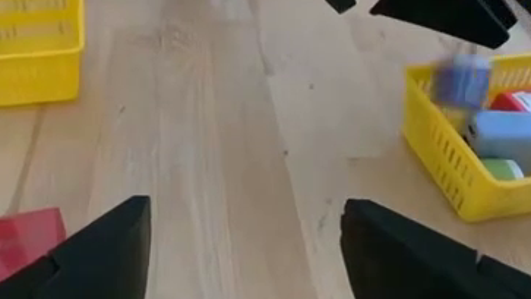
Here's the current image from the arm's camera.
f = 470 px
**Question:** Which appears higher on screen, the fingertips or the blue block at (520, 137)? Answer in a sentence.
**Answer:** The blue block at (520, 137) is higher in the camera image.

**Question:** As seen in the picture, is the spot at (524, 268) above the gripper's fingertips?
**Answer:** No.

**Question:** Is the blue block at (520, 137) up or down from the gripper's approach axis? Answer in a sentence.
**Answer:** Shift down.

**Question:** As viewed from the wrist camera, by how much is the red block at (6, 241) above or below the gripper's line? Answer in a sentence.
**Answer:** Offset is 95 mm down.

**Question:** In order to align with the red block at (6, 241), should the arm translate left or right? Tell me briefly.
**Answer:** From what I can see, left.

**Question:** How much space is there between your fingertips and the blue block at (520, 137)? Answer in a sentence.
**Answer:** It's 283 mm.

